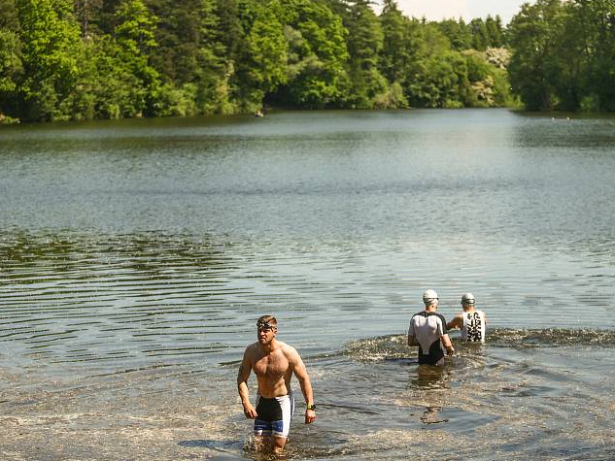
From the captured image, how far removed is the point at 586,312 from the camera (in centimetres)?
2269

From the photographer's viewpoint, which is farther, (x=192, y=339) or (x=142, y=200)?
(x=142, y=200)

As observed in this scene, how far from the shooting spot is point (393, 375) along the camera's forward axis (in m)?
17.6

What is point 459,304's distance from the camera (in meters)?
23.8

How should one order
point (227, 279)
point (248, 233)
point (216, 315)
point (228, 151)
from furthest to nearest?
point (228, 151) → point (248, 233) → point (227, 279) → point (216, 315)

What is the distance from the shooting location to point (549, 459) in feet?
43.4

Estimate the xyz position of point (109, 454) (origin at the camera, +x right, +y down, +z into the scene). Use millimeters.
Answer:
(-2537, 2873, 13512)

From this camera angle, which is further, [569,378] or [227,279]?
[227,279]

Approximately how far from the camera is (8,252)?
104 ft

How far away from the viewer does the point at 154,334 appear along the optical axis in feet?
67.8

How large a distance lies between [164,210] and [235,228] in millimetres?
6102

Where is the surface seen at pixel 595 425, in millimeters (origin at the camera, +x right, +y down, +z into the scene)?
(3996, 2714, 14596)

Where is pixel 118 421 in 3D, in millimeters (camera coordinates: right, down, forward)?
(-2693, 2721, 14997)

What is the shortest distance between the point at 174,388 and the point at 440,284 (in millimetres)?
10841

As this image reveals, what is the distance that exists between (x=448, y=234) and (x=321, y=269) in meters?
8.21

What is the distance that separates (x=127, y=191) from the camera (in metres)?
49.0

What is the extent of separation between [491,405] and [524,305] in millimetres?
8078

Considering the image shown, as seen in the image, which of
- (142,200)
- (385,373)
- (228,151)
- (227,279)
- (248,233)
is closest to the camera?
(385,373)

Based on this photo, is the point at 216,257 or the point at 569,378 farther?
the point at 216,257

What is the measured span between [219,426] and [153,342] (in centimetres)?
547

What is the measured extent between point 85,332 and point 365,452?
9034 millimetres

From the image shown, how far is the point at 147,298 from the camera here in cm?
2446

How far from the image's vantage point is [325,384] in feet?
55.7
